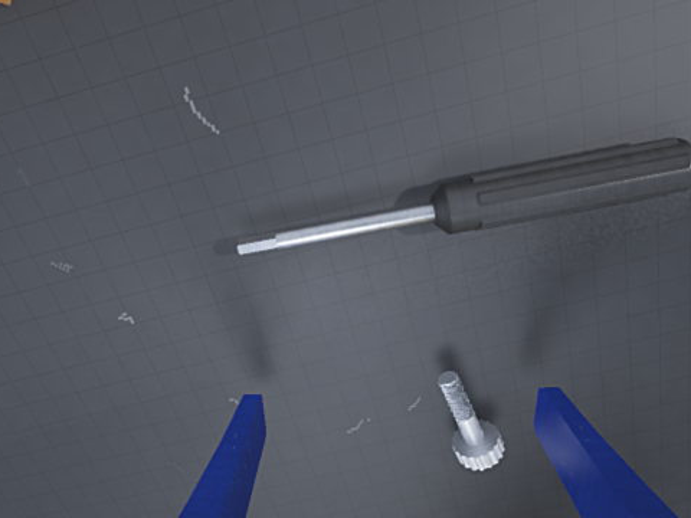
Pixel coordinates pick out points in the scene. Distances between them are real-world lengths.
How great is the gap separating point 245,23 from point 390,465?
5.28 inches

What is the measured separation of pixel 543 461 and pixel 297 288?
100 mm

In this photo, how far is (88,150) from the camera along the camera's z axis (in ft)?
0.347

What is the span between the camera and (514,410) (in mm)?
133

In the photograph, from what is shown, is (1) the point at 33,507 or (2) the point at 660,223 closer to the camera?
(2) the point at 660,223

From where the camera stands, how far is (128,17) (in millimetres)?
96

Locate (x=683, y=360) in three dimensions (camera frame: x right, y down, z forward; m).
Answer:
(0.101, 0.030, 0.127)

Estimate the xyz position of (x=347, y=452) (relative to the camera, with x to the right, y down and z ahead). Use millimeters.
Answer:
(1, 63, 138)

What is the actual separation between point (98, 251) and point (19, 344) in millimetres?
40

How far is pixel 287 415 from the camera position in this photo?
5.25 inches

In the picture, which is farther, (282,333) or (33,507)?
(33,507)

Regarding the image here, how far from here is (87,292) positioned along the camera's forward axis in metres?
0.119

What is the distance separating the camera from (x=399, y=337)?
0.124 meters

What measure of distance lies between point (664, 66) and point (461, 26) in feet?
0.161

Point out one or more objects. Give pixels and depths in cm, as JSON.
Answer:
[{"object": "bolt", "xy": [474, 439], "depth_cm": 12.4}, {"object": "screwdriver", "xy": [521, 194], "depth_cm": 9.6}]

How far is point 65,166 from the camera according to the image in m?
0.107

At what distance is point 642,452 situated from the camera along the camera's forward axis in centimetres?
13.9
